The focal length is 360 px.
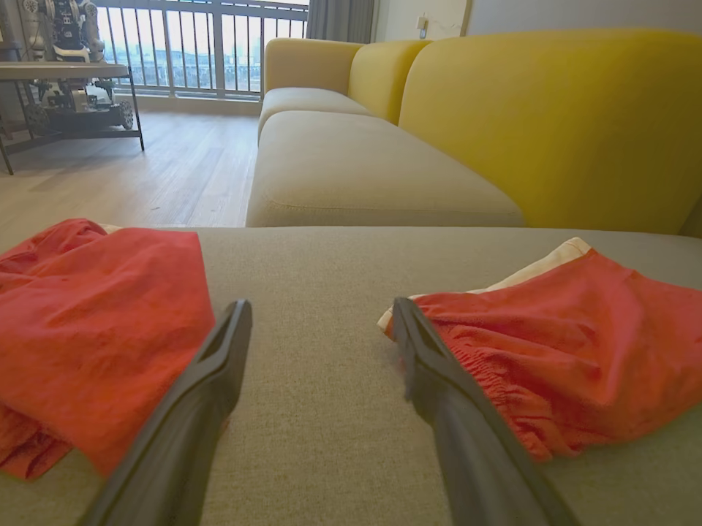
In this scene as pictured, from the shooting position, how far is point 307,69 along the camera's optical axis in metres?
2.22

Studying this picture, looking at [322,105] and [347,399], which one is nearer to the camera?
[347,399]

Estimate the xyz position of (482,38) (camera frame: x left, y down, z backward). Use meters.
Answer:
(-0.365, -0.630, -1.003)

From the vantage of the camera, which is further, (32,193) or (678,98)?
(32,193)

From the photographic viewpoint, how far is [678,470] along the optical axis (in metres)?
0.23

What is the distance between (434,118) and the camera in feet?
3.76

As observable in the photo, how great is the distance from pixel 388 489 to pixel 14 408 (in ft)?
0.65

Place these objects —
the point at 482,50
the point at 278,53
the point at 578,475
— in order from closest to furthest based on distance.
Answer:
1. the point at 578,475
2. the point at 482,50
3. the point at 278,53

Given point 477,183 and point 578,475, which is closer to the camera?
point 578,475

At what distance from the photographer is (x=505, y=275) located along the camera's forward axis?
395mm

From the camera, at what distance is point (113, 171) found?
1533mm

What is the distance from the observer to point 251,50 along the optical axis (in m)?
2.82

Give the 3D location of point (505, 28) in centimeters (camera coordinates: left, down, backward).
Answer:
(-54.8, -83.6, -127.5)

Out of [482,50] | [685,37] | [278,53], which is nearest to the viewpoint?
[685,37]

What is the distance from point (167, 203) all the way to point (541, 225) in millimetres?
1225

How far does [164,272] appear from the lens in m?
0.24

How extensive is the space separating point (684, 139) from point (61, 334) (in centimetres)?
88.5

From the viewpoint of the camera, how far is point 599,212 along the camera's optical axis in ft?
2.29

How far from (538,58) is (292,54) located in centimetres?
186.2

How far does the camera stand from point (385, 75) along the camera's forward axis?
157.9cm

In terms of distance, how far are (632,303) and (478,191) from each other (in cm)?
50.2

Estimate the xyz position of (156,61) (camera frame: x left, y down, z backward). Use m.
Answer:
(1.583, -1.657, -2.707)

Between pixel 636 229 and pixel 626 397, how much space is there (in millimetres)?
631
